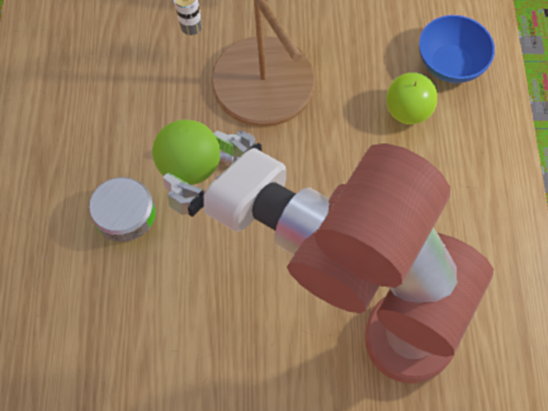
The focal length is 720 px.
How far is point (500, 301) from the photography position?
956 millimetres

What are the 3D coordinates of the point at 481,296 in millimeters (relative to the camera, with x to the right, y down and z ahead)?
(219, 96, 741)

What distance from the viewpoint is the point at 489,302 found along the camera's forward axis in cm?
95.6

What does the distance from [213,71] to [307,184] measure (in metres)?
0.23

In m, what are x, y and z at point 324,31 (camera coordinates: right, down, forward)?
(0.080, -0.273, 1.145)

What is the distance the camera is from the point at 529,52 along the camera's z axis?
6.908 ft

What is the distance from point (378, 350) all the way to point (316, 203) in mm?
265

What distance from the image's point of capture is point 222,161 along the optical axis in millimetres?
1043

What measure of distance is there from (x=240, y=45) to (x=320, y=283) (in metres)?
0.52

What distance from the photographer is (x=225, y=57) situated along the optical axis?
3.649 feet

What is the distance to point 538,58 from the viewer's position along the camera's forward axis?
2.10 m

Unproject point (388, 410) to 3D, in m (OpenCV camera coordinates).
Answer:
(0.146, 0.262, 0.903)

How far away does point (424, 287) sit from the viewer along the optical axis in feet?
2.26

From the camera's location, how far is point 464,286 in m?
0.72

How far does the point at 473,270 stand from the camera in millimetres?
726
